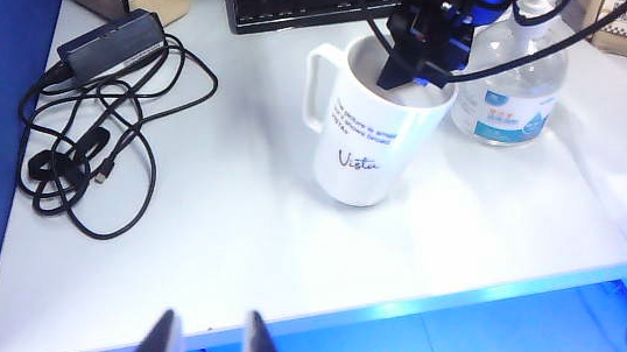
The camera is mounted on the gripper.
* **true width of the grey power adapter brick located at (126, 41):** 4 centimeters
